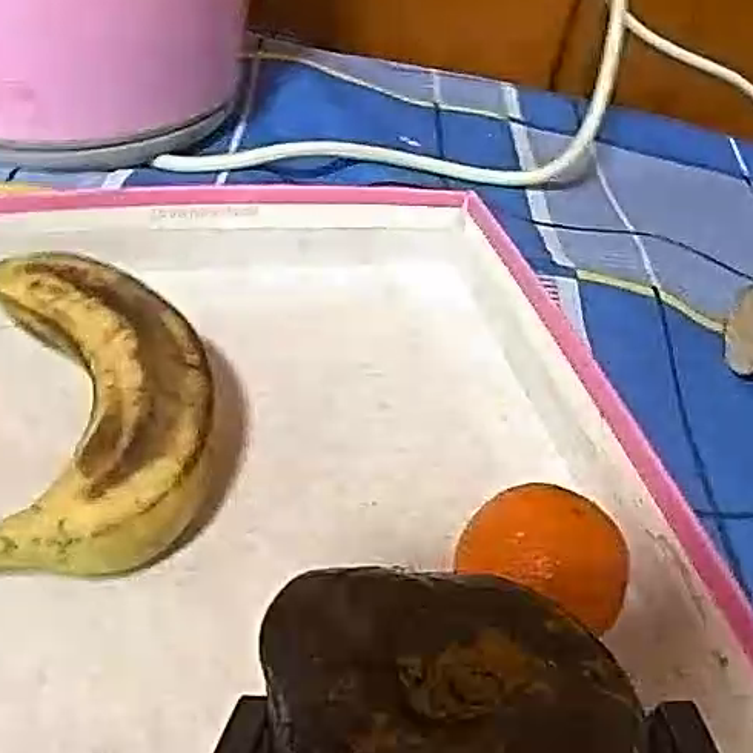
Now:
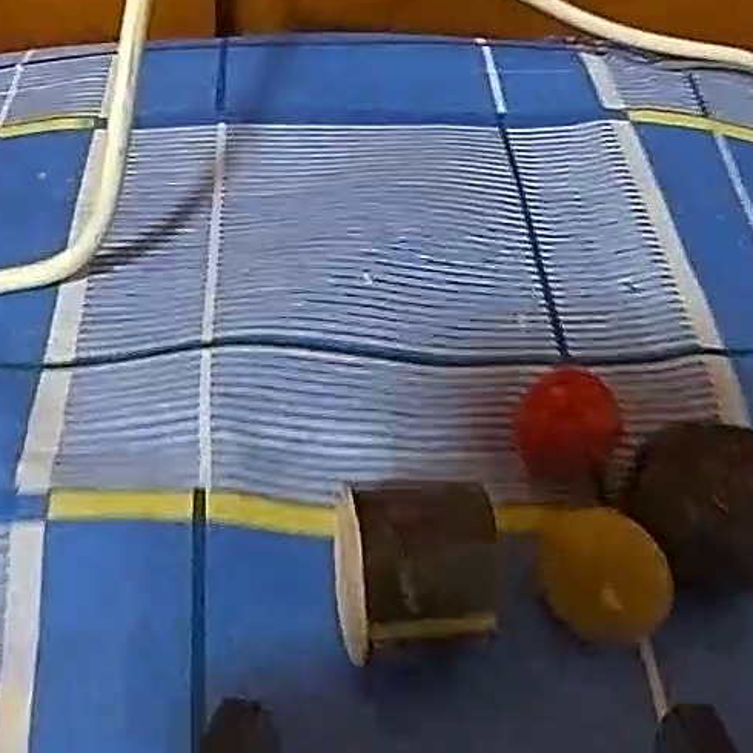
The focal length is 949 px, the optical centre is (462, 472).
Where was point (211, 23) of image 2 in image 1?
[546, 86]
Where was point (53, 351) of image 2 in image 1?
[536, 216]
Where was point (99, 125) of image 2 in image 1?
[510, 119]
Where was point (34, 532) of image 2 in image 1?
[571, 281]
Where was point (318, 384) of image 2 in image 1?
[694, 265]
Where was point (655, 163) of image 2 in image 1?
out of view
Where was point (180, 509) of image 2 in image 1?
[647, 292]
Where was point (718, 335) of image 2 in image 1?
out of view
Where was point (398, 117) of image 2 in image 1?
[689, 162]
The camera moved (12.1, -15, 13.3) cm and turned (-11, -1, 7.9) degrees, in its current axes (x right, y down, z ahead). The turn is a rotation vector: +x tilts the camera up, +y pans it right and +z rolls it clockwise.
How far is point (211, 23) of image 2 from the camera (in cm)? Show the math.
Match in image 1: (546, 86)
Lens distortion: too large to triangulate
Estimated depth ≈ 34.0 cm
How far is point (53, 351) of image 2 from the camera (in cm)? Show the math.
Match in image 1: (536, 216)
Lens distortion: too large to triangulate
Estimated depth ≈ 22.0 cm
